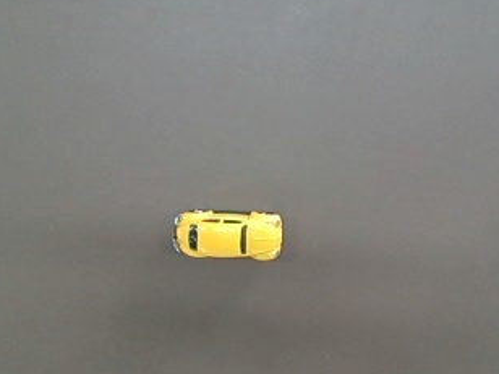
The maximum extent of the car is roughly 10.8 centimeters.
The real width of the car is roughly 4.5 centimeters.
